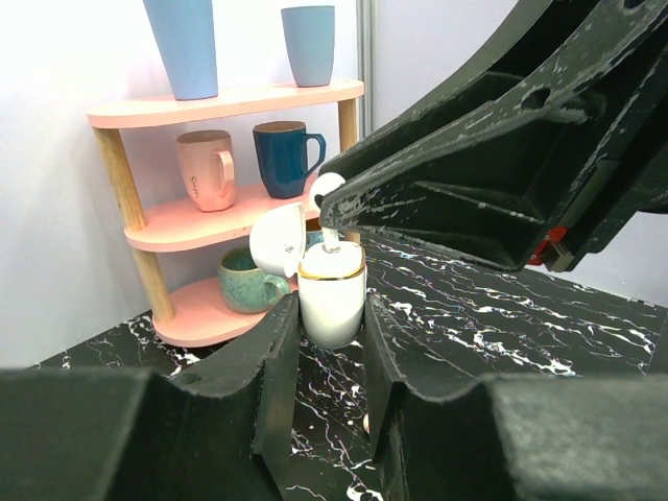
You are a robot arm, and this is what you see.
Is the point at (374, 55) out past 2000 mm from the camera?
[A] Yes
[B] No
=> B
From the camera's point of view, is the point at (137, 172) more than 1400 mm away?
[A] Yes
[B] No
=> B
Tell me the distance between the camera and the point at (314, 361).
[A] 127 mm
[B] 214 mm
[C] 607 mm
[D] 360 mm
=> C
